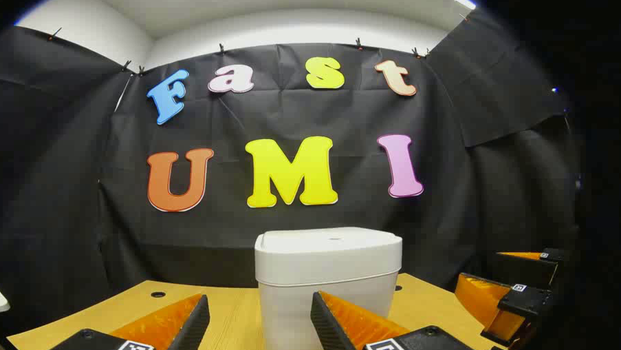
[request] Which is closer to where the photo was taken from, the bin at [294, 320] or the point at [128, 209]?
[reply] The bin at [294, 320] is the nearer one.
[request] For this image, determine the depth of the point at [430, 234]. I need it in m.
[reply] Maybe 0.768 m.
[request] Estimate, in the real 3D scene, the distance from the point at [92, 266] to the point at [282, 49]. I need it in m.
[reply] Roughly 1.428 m in a straight line.
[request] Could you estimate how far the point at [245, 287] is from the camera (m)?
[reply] About 0.642 m from the camera.
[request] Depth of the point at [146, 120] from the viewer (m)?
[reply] 0.777 m.
